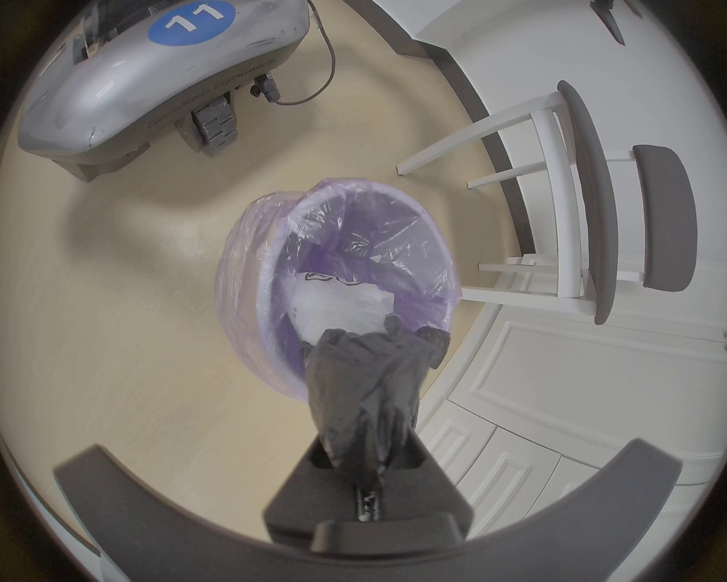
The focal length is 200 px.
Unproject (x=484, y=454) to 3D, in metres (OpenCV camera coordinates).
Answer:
(0.300, 0.403, 0.352)

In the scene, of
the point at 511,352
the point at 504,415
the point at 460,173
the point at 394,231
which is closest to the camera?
the point at 394,231

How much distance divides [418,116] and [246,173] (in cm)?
58.1

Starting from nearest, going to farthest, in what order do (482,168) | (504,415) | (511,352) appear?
(504,415)
(511,352)
(482,168)

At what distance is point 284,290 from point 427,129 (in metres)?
0.730

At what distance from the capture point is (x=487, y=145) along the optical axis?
73.6 centimetres

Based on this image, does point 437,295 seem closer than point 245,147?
Yes

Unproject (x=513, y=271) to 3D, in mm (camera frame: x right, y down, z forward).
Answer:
(544, -75, 603)

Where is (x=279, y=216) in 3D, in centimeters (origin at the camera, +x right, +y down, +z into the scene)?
(-6.6, -5.9, 14.2)

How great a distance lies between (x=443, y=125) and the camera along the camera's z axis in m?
0.578

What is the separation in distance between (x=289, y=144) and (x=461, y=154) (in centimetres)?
66.6

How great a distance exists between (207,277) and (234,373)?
18.9 cm

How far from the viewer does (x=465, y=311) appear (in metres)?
0.690

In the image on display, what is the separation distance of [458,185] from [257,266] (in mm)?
748

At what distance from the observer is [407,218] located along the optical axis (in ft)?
0.699

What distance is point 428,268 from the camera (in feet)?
0.812

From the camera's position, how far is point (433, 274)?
25.0 centimetres

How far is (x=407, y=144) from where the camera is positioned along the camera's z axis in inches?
19.49

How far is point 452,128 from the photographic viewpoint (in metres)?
0.608

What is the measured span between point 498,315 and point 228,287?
825 mm

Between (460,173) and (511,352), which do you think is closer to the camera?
(511,352)

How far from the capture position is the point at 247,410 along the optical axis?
33.6 cm

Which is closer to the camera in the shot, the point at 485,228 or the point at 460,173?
the point at 460,173
